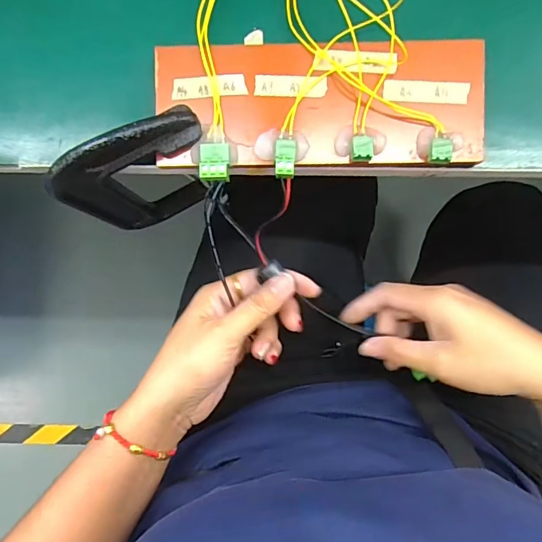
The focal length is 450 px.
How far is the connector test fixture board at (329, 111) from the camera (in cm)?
26.6
